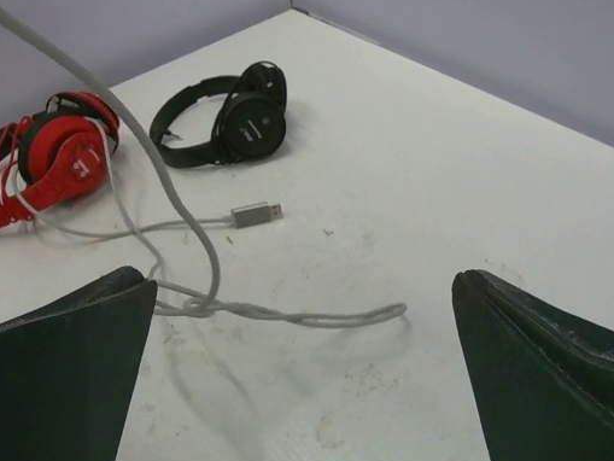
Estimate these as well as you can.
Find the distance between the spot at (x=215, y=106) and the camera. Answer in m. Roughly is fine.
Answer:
0.67 m
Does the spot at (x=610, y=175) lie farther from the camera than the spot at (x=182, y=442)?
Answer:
Yes
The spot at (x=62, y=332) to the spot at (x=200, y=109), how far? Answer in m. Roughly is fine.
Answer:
0.60 m
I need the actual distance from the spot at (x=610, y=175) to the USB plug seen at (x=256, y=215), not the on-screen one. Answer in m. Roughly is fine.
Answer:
0.34 m
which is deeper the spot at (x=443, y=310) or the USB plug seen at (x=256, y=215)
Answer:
The USB plug seen at (x=256, y=215)
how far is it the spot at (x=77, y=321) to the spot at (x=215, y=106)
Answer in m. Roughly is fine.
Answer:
0.59 m
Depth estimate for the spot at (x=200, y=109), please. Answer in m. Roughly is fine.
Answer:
0.67 m
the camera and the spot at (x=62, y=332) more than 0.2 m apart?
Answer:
No
